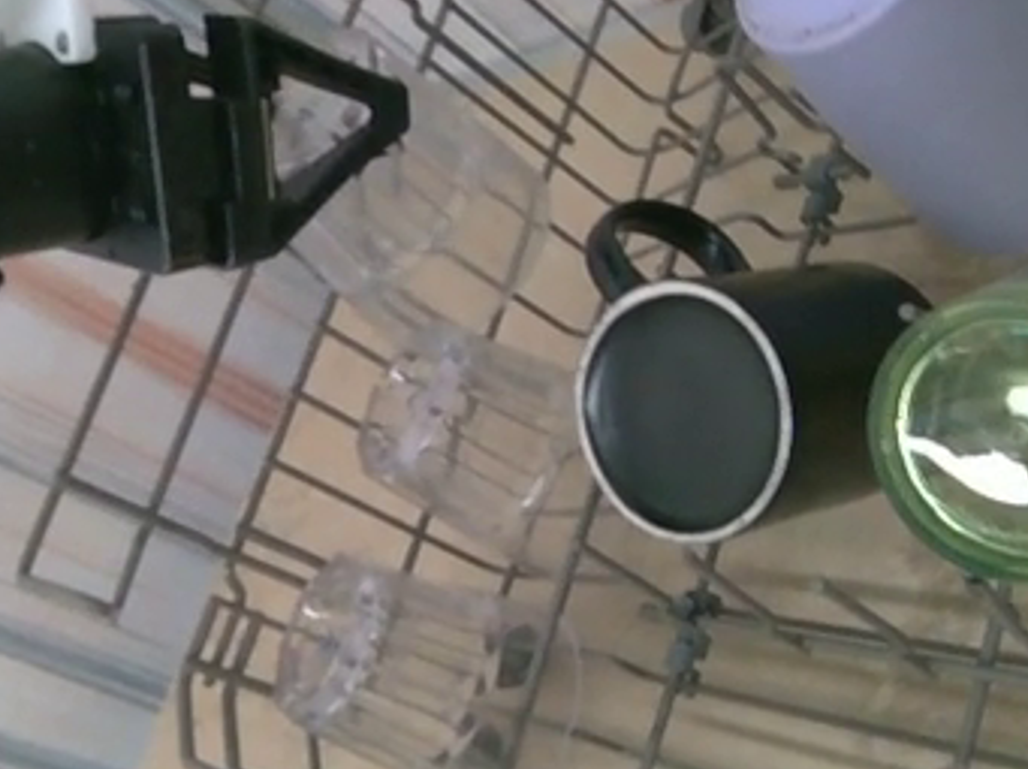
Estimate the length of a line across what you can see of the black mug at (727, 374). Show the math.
Physical span: about 8.4 cm
Opposite edges: (680, 542), (757, 272)
Apparent span = sqrt((757 - 680)^2 + (542 - 272)^2) = 281 px
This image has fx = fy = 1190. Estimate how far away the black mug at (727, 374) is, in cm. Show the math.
Distance = focal length * physical span / apparent span = 1190 * 8.4 / 281 = 35.6 cm
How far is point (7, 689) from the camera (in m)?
0.808
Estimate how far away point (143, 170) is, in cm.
31.5
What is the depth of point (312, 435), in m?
0.782
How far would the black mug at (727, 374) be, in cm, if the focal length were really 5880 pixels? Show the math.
Distance = focal length * physical span / apparent span = 5880 * 8.4 / 281 = 175.8 cm
